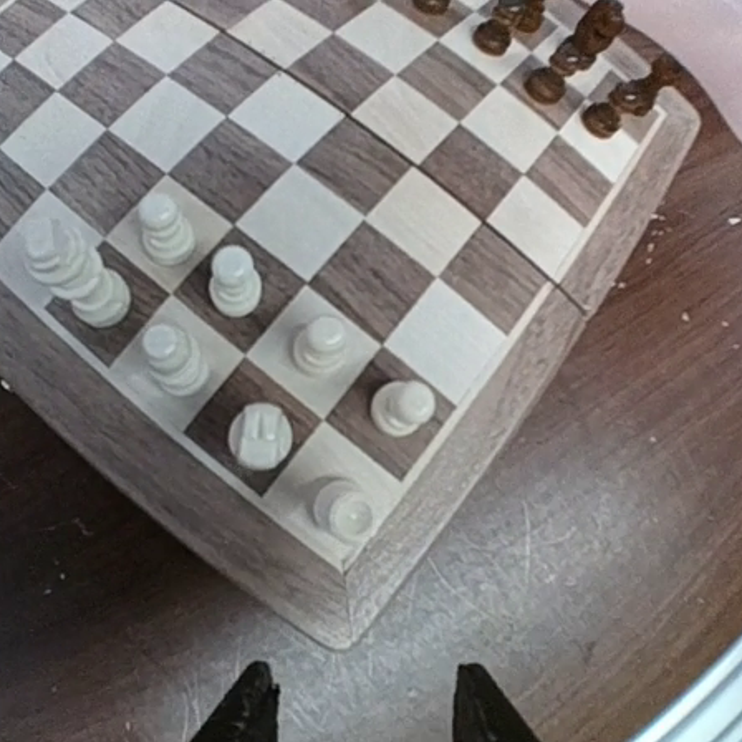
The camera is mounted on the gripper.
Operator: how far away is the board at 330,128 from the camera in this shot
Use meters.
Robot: About 0.178 meters
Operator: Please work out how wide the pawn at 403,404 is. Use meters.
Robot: About 0.016 meters
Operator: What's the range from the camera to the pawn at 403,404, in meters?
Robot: About 0.158 meters
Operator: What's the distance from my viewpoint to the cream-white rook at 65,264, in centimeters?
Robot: About 11.5 centimeters
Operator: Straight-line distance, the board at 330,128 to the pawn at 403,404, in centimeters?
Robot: About 10.0 centimeters
